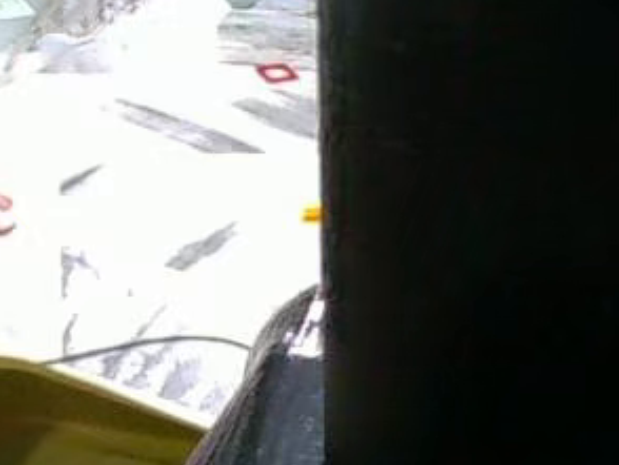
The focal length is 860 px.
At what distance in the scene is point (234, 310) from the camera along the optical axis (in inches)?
49.22

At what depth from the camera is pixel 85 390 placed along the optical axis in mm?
623

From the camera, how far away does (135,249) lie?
135.2 centimetres

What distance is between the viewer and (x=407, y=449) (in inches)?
2.25

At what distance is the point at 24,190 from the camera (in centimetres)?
146.0

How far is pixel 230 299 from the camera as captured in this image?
126.6 centimetres
